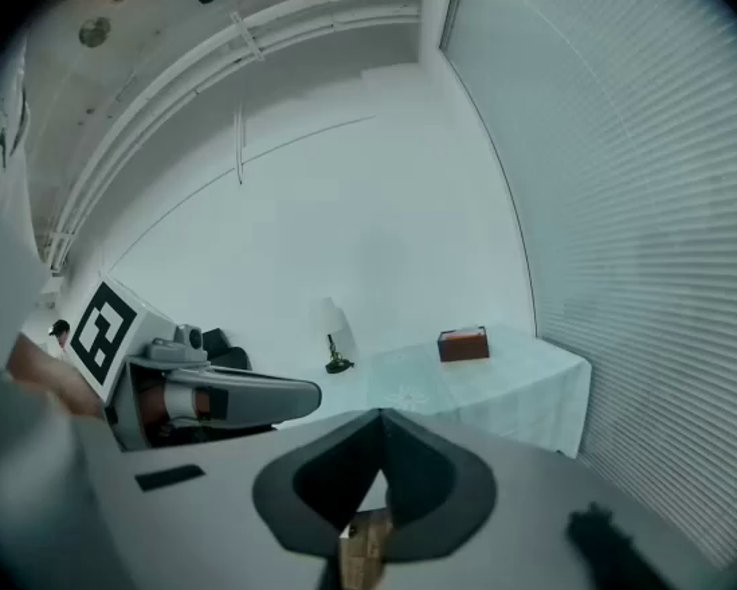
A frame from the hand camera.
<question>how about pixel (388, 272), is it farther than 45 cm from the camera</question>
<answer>yes</answer>
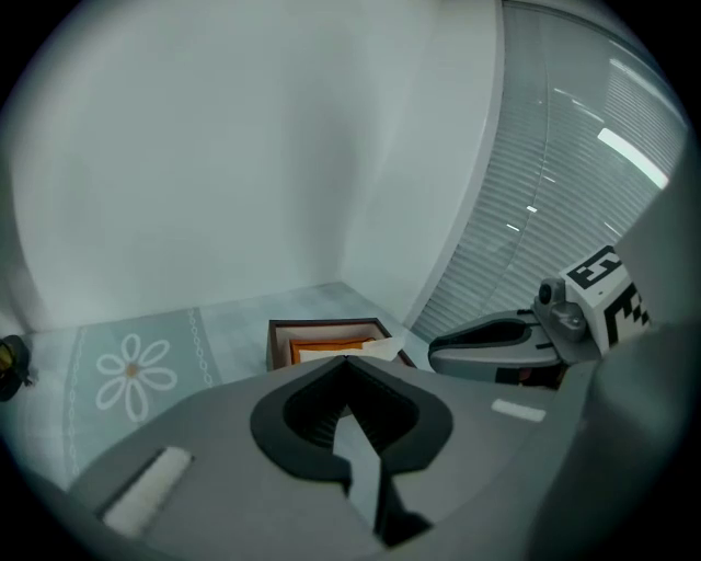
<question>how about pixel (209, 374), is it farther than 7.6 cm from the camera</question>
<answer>yes</answer>
